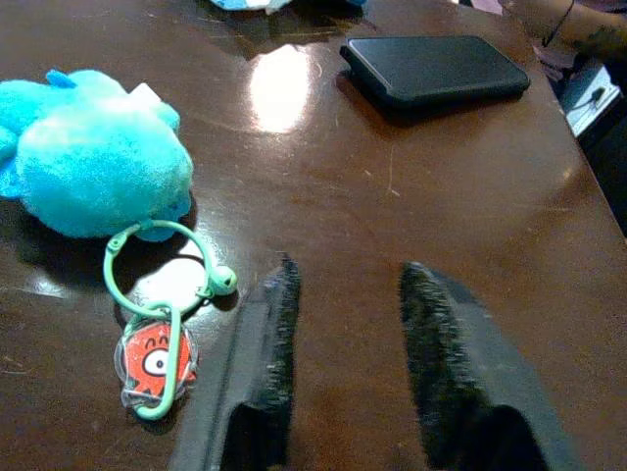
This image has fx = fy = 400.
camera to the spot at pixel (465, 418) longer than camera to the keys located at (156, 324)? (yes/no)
No.
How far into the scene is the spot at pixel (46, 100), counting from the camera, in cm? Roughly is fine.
About 16 centimeters.
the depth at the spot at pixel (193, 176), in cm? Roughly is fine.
About 20 centimeters.
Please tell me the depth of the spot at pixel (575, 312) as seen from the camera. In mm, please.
About 197 millimeters.
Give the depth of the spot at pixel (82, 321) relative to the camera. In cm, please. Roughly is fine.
About 15 centimeters.
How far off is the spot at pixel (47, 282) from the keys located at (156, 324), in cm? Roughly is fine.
About 5 centimeters.
